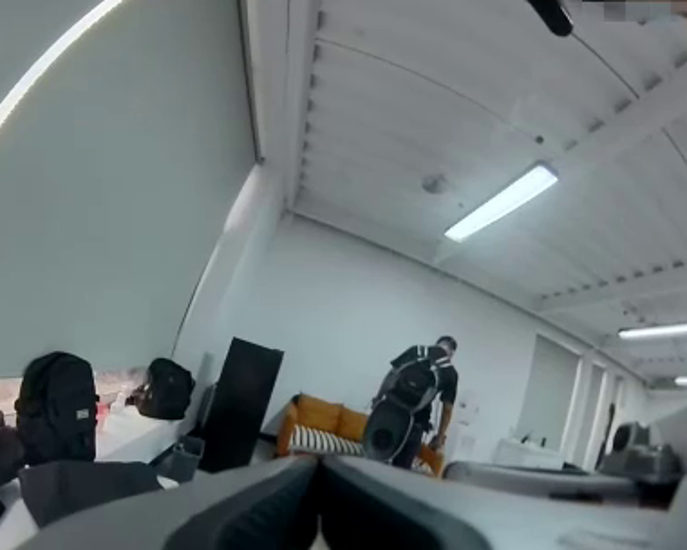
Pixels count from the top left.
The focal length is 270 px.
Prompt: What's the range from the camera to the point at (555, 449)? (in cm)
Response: Estimated at 351cm.

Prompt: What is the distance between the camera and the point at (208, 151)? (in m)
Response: I'd say 1.49m.

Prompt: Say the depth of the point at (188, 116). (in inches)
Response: I'd say 45in.

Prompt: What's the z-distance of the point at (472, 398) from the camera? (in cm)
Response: I'd estimate 336cm.

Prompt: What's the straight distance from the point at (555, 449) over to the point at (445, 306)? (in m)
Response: Close to 3.36m.

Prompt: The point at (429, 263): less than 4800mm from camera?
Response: yes

